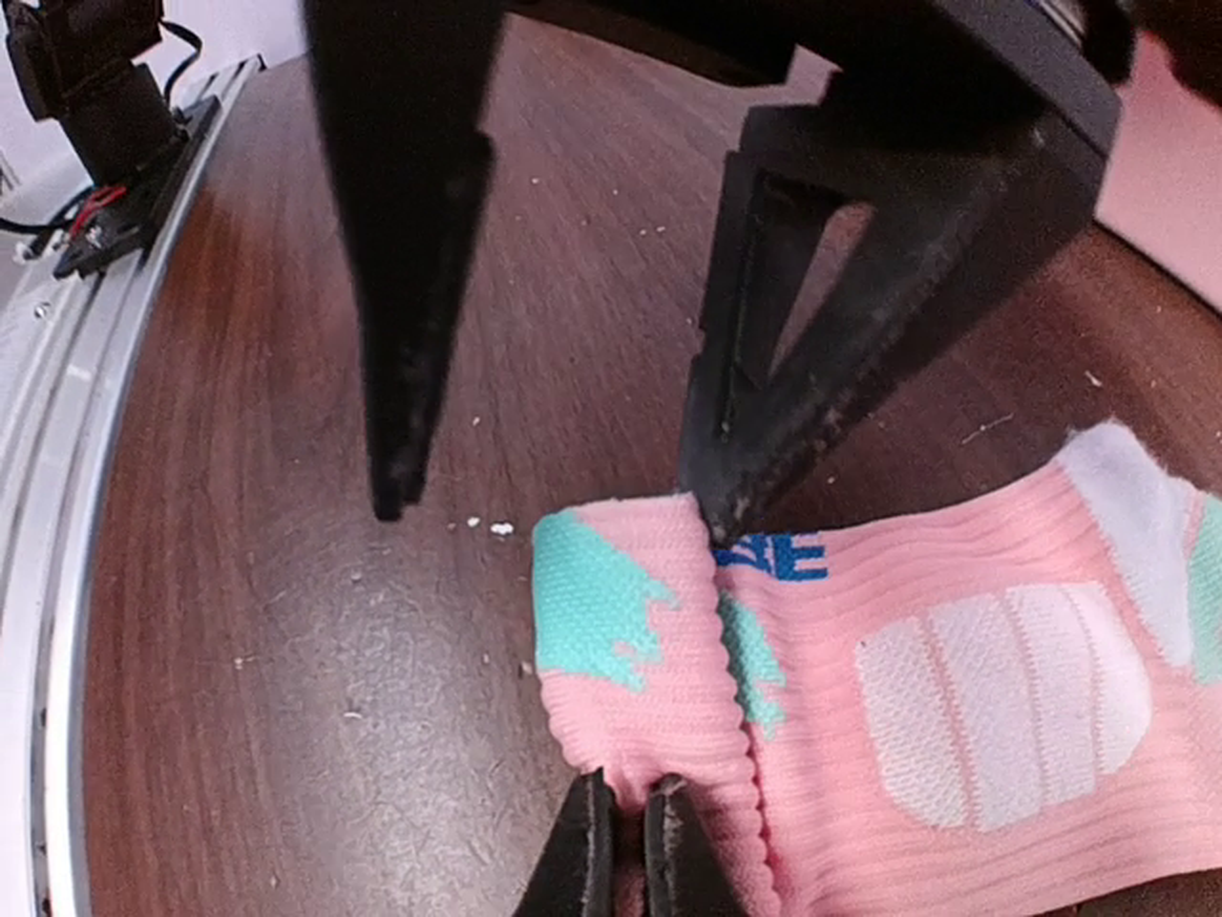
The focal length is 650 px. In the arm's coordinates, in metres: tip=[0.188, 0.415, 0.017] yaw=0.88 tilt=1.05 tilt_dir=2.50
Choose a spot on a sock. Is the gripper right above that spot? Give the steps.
Sock: pixel (948, 711)
Going straight down, the gripper lands at: (631, 801)
Error right in the image ~ 0.053 m
Error up in the image ~ 0.009 m
Image right, in the arm's axes = (cos(yaw), sin(yaw)) = (cos(0.88), sin(0.88)) = (0.637, 0.771)
Image up, in the arm's axes = (-sin(yaw), cos(yaw)) = (-0.771, 0.637)
Move = error right * image right + error up * image up = 0.053 * (0.637, 0.771) + 0.009 * (-0.771, 0.637) = (0.027, 0.047) m
Target = tip + move = (0.188, 0.415) + (0.027, 0.047) = (0.215, 0.462) m
Distance to move = sqrt(0.027**2 + 0.047**2) = 0.054 m
Lined up (within 0.02 m)? 0.054 >= 0.02, so no
